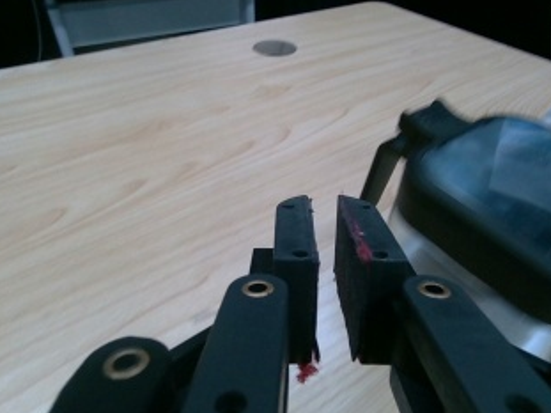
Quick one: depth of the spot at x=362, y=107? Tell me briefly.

The depth of the spot at x=362, y=107 is 33.5 centimetres.

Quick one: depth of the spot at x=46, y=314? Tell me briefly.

The depth of the spot at x=46, y=314 is 18.2 centimetres.

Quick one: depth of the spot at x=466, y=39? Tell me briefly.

The depth of the spot at x=466, y=39 is 46.9 centimetres.

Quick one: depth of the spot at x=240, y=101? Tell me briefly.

The depth of the spot at x=240, y=101 is 33.7 centimetres.

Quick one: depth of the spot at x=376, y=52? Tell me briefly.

The depth of the spot at x=376, y=52 is 42.9 centimetres.

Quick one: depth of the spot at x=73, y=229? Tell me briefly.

The depth of the spot at x=73, y=229 is 22.2 centimetres.

